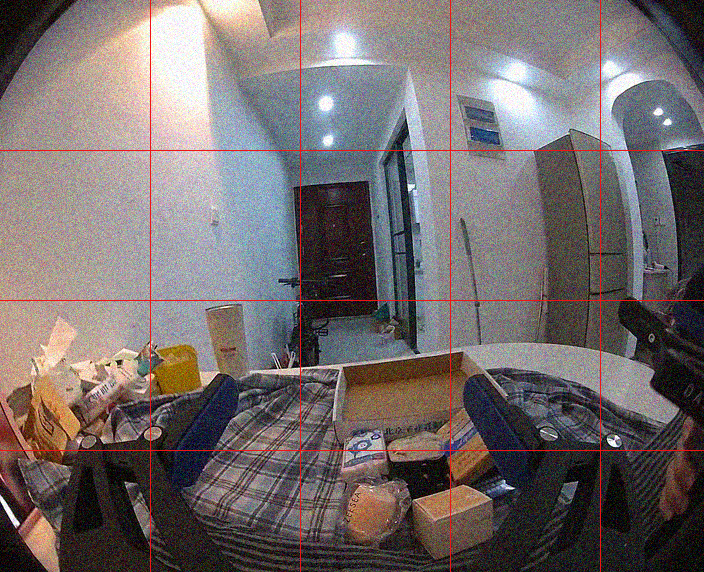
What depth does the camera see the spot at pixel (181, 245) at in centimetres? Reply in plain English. It's about 96.0 cm away.
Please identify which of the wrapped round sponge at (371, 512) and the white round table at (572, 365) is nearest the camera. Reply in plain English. The wrapped round sponge, I think.
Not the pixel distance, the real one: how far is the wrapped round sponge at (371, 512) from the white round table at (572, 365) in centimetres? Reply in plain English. 53.3 cm or so.
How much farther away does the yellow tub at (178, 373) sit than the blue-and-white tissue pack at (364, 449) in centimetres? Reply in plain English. The yellow tub at (178, 373) is 14.8 cm farther back.
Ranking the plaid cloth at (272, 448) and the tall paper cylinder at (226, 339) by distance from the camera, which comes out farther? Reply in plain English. The tall paper cylinder lies farther out.
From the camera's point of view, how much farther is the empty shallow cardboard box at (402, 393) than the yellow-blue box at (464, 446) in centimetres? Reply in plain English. The empty shallow cardboard box at (402, 393) sits 21.6 cm further back.
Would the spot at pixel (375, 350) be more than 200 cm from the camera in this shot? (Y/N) Y.
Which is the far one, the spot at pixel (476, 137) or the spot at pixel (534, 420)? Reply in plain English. That would be the spot at pixel (476, 137).
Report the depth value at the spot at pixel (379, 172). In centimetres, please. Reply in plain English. The depth is 336.6 cm.
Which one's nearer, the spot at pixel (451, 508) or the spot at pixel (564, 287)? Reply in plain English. I'd say the spot at pixel (451, 508).
